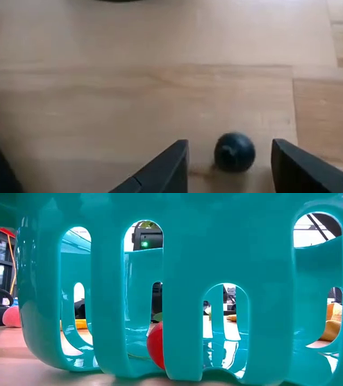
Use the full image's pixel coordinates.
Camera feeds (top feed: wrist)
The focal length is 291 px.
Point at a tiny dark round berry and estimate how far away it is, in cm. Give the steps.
Location: (233, 151)
Edges: (214, 152), (254, 152)
Apparent span = 254 - 214 = 40 px
Real span ~ 1.5 cm
Depth = focal length * real span / apparent span = 291 * 1.5 / 40 = 10.9 cm
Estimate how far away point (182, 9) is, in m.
0.141
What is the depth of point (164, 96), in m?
0.125
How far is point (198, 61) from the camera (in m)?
0.131
